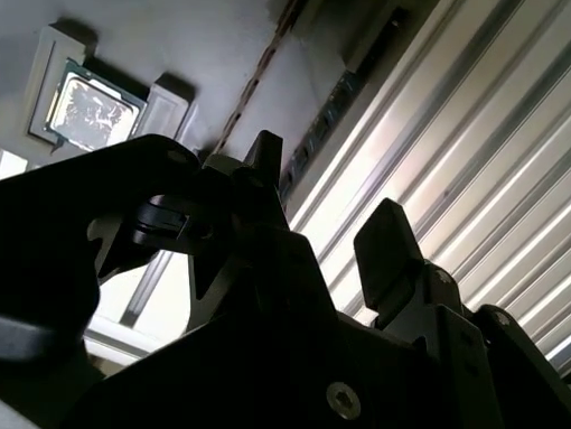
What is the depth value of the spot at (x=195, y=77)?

The depth is 20 centimetres.

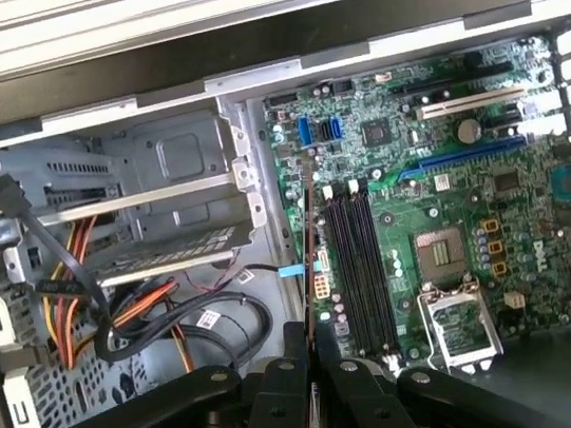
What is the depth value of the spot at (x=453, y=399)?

The depth is 10 centimetres.

